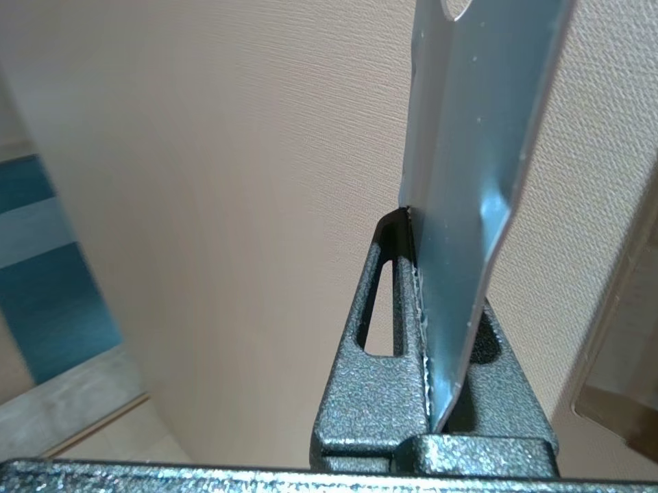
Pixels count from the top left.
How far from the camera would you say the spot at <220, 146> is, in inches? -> 11.7 in
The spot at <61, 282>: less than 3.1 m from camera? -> Yes
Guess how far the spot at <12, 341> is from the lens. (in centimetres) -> 141.5 cm
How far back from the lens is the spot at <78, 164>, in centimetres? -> 59.5 cm
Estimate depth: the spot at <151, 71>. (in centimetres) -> 32.3 cm
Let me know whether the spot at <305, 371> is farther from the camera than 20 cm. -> Yes
